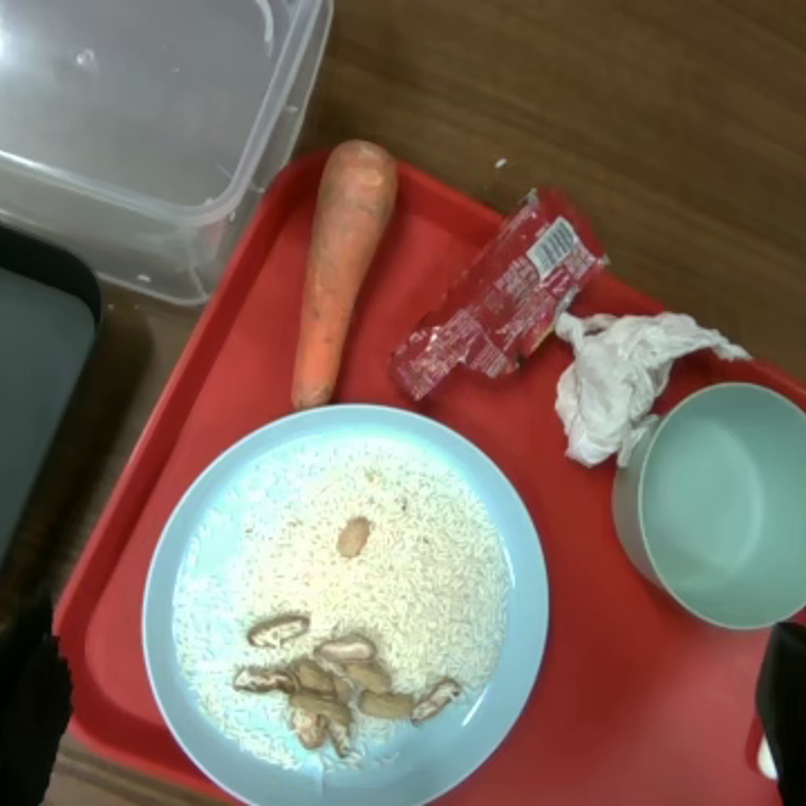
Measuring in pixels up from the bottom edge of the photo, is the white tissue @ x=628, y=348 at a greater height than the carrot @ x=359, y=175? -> No
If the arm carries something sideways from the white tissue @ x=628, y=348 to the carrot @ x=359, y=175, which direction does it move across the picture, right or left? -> Left
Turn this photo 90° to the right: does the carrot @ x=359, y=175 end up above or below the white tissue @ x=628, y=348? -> Above
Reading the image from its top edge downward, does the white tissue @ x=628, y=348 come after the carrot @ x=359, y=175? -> Yes
